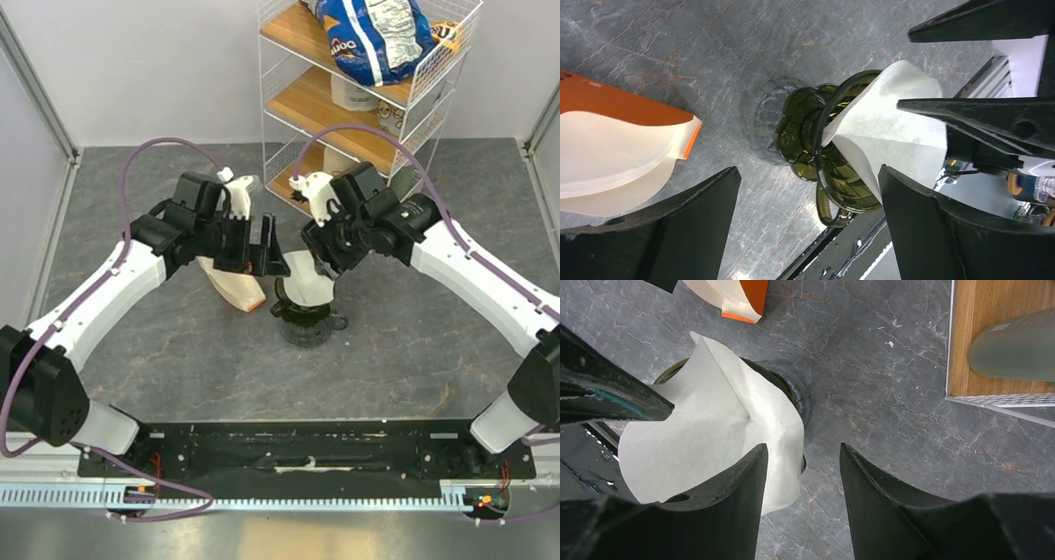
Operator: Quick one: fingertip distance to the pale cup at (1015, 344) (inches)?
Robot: 8.7 inches
